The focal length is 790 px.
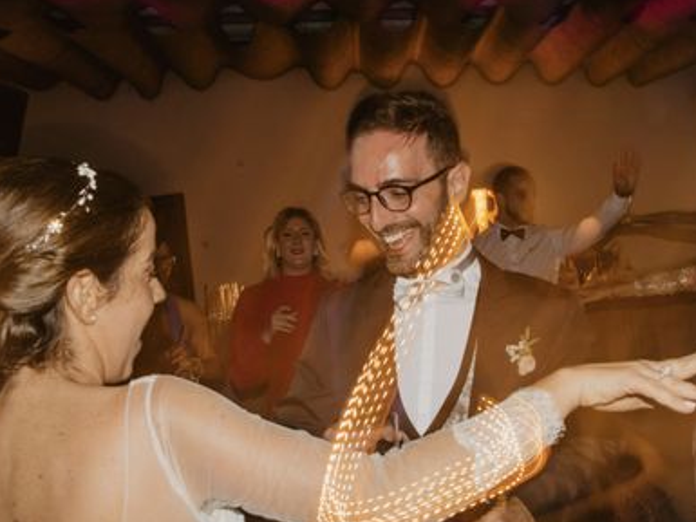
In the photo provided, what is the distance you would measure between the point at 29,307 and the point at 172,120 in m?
8.09

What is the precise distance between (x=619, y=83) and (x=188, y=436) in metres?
9.13

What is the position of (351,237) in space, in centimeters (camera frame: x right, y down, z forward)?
(4, -27, 911)

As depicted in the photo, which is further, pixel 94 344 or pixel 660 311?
pixel 660 311

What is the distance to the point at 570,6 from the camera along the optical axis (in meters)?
7.82

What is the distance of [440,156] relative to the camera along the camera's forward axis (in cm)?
234

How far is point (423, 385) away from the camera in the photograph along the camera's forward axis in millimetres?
2266

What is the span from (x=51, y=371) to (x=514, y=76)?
862 cm

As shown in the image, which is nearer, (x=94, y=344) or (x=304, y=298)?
(x=94, y=344)

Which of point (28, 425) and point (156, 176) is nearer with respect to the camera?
point (28, 425)

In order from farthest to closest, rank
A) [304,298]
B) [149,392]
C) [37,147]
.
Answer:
[37,147] > [304,298] > [149,392]

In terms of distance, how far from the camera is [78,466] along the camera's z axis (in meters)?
1.38

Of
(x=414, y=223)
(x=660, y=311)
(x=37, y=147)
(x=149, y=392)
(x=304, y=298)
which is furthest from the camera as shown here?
(x=37, y=147)

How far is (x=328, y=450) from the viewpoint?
54.9 inches

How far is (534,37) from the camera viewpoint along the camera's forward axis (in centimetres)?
723

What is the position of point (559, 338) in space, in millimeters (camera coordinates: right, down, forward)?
(576, 213, 2174)

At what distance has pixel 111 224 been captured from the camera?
4.87 ft

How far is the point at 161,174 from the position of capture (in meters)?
9.21

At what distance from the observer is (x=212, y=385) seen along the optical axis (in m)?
5.34

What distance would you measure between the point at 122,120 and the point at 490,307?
7.73 metres

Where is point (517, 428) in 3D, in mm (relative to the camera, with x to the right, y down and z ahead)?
(314, 311, 1467)

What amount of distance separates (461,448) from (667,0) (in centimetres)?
592

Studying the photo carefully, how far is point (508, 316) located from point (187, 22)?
432 centimetres
